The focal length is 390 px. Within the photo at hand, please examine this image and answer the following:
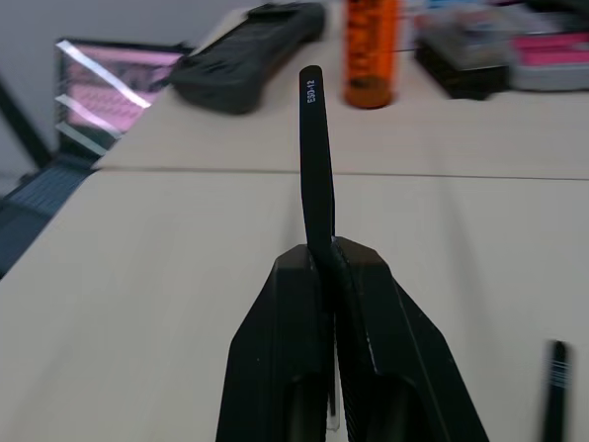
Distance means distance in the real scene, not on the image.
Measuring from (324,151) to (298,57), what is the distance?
357 mm

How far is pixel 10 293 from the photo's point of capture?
0.21 meters

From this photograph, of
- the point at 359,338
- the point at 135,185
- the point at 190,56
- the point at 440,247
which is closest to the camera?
the point at 359,338

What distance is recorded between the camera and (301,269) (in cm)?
7.5

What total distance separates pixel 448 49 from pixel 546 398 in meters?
0.28

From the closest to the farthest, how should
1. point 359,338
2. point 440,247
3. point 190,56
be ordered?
1. point 359,338
2. point 440,247
3. point 190,56

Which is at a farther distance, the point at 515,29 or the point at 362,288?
the point at 515,29

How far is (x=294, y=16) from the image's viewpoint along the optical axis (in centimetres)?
41.4

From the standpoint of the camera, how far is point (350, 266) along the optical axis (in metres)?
0.08

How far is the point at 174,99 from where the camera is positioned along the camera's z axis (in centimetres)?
38.4

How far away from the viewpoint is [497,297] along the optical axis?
17.9 centimetres

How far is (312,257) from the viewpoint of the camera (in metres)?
0.08

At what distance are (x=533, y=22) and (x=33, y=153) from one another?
103.2 centimetres

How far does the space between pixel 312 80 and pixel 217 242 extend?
12.8 cm

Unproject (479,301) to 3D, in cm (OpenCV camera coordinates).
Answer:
(8.4, 3.6, 17.9)

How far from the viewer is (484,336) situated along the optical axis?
166mm

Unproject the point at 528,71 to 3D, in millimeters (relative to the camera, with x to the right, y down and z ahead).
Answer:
(186, -119, 308)

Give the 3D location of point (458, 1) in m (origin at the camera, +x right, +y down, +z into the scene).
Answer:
(0.157, -0.211, 0.371)

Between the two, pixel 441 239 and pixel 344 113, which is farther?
pixel 344 113

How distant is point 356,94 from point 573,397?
252 millimetres

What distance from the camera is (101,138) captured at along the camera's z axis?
80.4 cm

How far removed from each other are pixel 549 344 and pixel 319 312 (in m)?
0.14

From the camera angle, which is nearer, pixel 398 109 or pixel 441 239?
pixel 441 239
